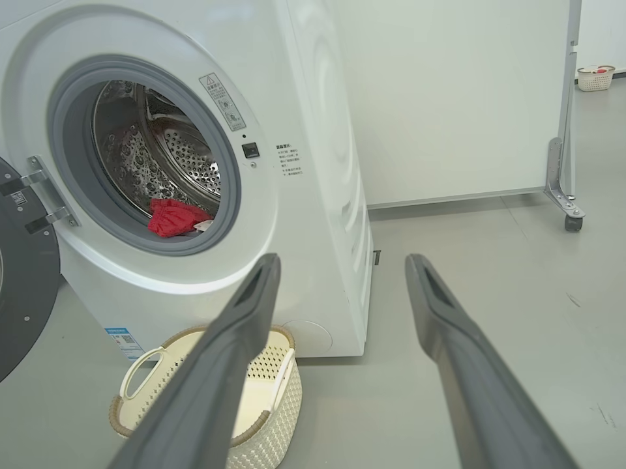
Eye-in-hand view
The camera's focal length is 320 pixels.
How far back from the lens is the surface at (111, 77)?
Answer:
453 mm from the camera.
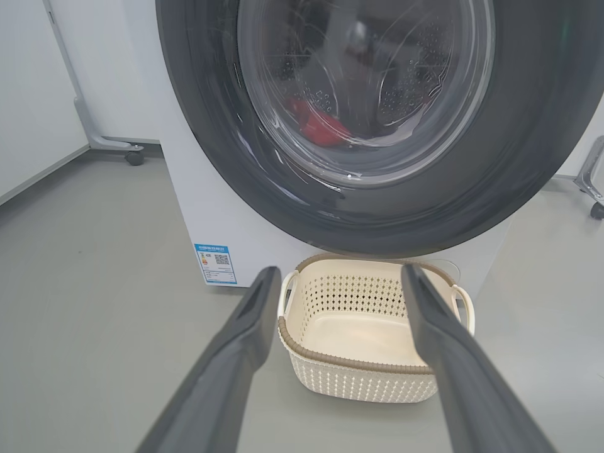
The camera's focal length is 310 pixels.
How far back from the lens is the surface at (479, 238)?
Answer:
496 mm from the camera.
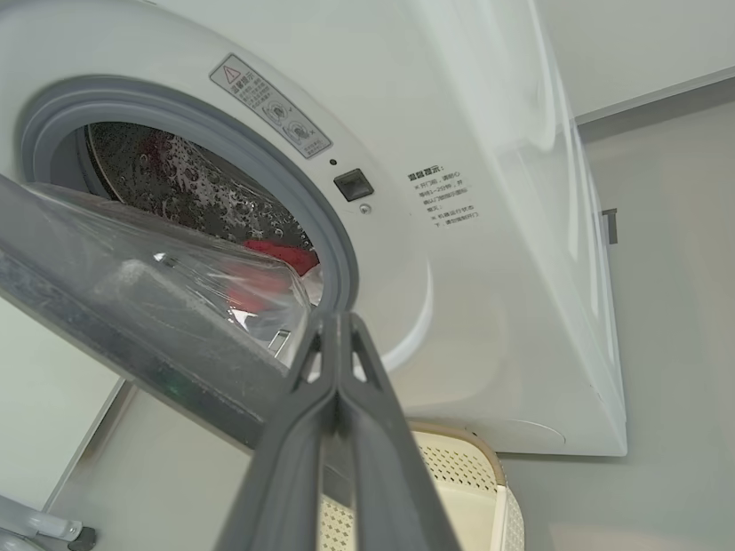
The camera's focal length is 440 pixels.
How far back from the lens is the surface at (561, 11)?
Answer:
717 mm from the camera.
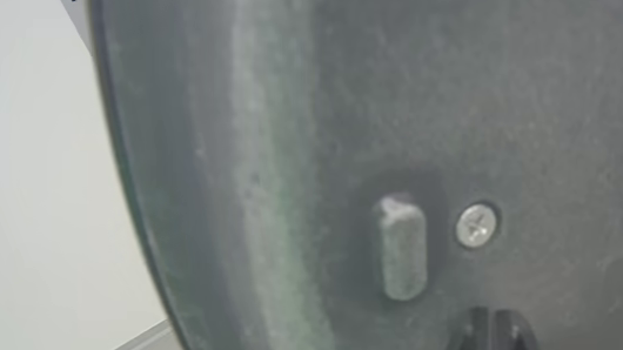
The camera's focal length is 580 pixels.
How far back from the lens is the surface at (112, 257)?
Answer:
923 mm from the camera.
